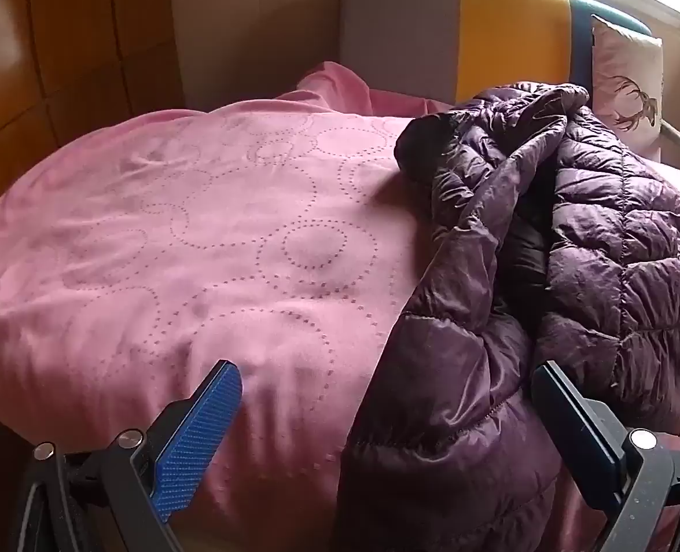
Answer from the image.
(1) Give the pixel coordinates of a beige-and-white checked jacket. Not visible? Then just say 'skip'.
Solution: skip
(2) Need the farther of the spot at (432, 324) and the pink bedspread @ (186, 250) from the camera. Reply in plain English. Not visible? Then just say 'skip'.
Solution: The pink bedspread @ (186, 250) is farther.
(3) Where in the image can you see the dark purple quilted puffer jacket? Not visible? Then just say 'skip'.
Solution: (550, 250)
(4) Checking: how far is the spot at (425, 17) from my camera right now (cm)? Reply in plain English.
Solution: Around 85.9 cm.
